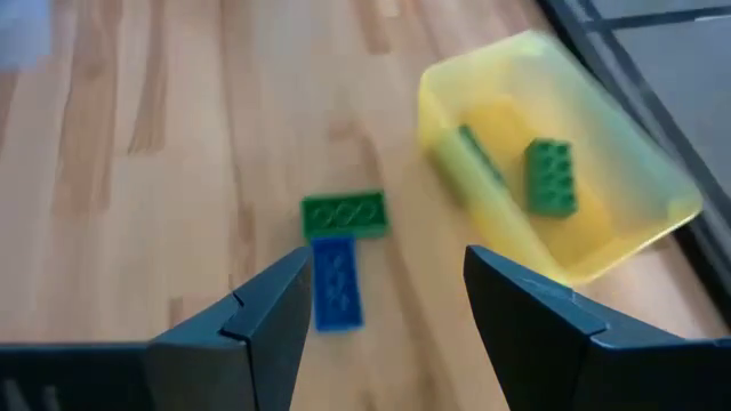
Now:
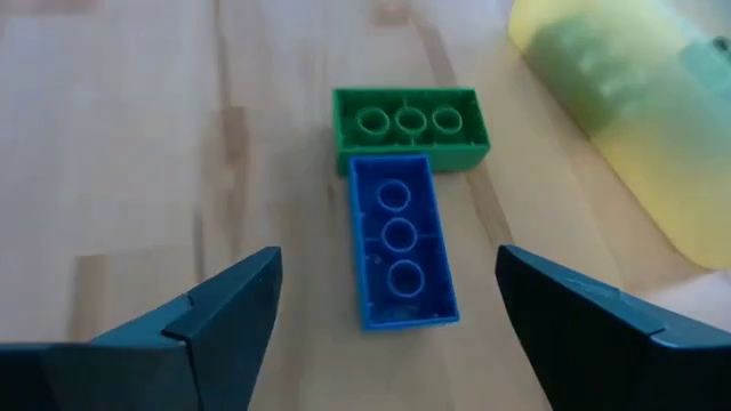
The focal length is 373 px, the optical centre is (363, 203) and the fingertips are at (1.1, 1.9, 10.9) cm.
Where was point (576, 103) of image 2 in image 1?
[454, 187]
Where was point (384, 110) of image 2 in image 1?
[330, 206]
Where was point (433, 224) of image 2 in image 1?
[353, 275]
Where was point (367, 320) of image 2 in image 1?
[318, 327]
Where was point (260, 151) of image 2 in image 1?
[262, 232]
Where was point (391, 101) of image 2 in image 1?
[334, 201]
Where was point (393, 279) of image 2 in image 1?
[331, 305]
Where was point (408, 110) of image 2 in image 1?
[344, 205]
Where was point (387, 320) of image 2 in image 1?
[327, 327]
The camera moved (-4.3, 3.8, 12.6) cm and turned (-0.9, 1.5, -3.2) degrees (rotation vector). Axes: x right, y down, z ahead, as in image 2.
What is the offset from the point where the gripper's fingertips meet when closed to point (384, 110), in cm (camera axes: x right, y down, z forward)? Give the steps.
In image 1: (330, 206)
Lens distortion: small
Corrected for the turn = (330, 206) rotated by (0.9, -1.5, 3.2) degrees = (320, 198)
Disparity in y = 198 - 110 = 88 px
Pixels from centre = 198 - 203 = -5 px
Depth = (focal length * move down - pixels from centre * move ahead) / disparity = (373 * 3.8 - (-5) * 12.6) / 88 = (1417.4 - (-63)) / 88 = 1480.4 / 88 = 16.8 cm
Right of the camera = (x - centre x) * depth / focal length = (384 - 363) * 16.8 / 373 = 0.9 cm
Down from the camera = (y - centre y) * depth / focal length = (110 - 203) * 16.8 / 373 = -4.2 cm
From the fingertips = (right, down, depth) - fingertips = (0.9, -4.2, 16.8) - (1.1, 1.9, 10.9) = (-0.2, -6.1, 5.9) cm
Between the fingers? no
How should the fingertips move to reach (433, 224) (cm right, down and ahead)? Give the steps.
In image 1: (353, 275)
Lens distortion: small
Corrected for the turn = (353, 275) rotated by (0.9, -1.5, 3.2) degrees = (339, 268)
Disparity in x = 339 - 433 = -94 px
Pixels from centre = 339 - 363 = -24 px
Depth = (focal length * move right - pixels from centre * move ahead) / disparity = (373 * (-4.3) - (-24) * 12.6) / (-94) = (-1603.9 - (-302.4)) / (-94) = -1301.5 / (-94) = 13.8 cm
Right of the camera = (x - centre x) * depth / focal length = (433 - 363) * 13.8 / 373 = 2.6 cm
Down from the camera = (y - centre y) * depth / focal length = (224 - 203) * 13.8 / 373 = 0.8 cm
From the fingertips = (right, down, depth) - fingertips = (2.6, 0.8, 13.8) - (1.1, 1.9, 10.9) = (1.5, -1.1, 2.9) cm
Between the fingers? no
